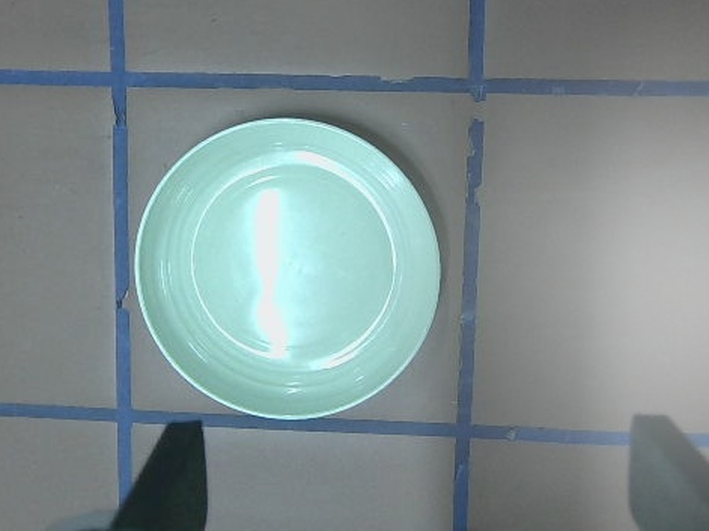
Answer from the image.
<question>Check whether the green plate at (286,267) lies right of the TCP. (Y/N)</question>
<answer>N</answer>
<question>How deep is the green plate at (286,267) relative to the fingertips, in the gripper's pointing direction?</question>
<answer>321 mm along the approach axis.</answer>
